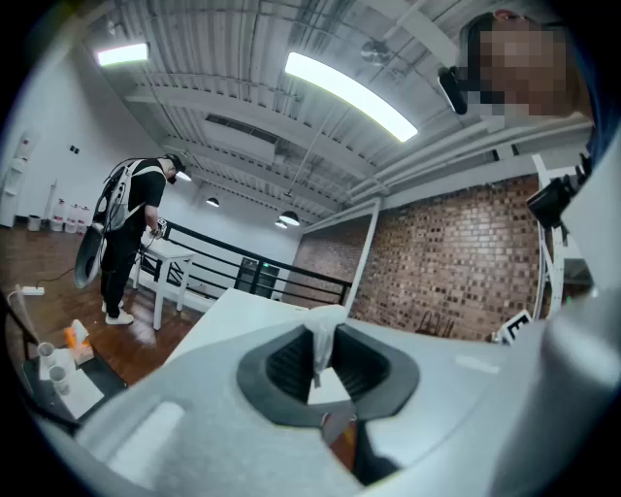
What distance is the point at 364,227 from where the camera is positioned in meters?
2.656

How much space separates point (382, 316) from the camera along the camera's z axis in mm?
1650

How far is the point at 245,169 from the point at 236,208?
8.154 ft

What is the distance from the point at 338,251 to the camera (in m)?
3.296

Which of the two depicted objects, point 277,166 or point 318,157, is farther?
point 277,166

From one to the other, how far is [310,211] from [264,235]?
2.021 metres

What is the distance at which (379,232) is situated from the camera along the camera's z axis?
7.270 feet

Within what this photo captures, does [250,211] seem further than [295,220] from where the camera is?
Yes

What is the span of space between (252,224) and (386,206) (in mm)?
4797

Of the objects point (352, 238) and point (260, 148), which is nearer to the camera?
point (260, 148)

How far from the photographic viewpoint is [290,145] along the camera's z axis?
7.280ft

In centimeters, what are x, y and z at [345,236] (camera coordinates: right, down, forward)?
(68.6, -21.6, 319.0)

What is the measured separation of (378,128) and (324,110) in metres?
0.730

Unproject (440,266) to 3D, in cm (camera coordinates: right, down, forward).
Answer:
(126.4, 20.7, 120.6)

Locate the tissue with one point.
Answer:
(320, 331)

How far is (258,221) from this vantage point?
5.450 metres

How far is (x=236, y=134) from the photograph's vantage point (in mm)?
1876

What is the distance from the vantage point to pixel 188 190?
4405 millimetres
